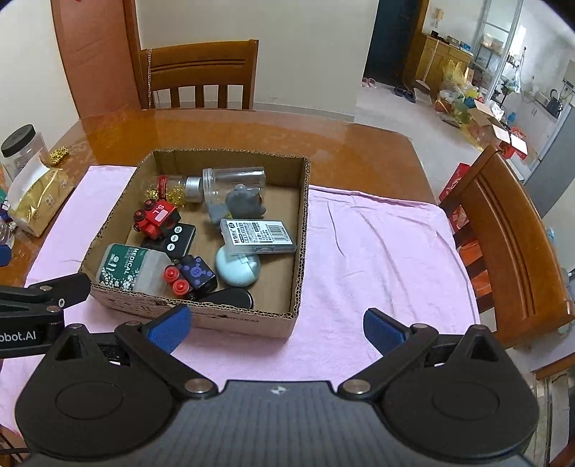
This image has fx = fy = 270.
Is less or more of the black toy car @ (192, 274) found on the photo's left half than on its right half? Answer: more
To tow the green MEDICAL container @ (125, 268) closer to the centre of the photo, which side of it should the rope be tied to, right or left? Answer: right
